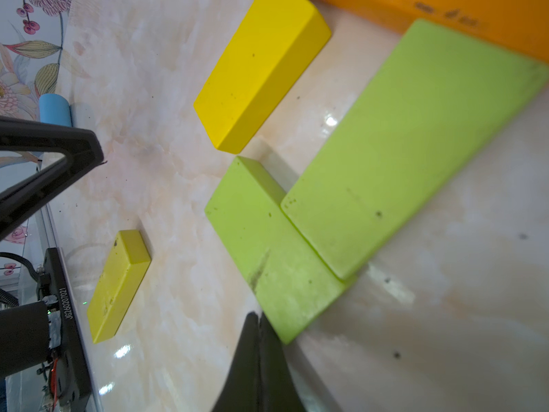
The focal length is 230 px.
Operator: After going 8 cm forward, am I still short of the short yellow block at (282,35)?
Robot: no
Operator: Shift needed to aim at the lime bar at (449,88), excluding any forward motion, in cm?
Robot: 4.3 cm to the right, 8.6 cm up
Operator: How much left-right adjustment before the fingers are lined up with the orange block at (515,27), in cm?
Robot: 5.1 cm to the right
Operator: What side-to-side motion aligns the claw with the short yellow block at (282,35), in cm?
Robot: 0.6 cm to the right
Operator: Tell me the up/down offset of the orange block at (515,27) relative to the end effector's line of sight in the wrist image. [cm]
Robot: 9.6 cm up
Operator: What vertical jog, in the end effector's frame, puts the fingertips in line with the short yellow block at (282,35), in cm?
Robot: 10.0 cm up
